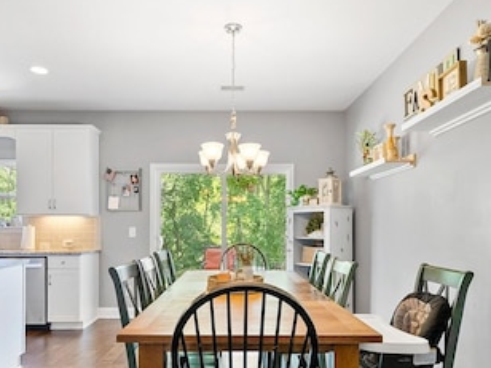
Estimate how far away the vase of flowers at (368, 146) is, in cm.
530.5
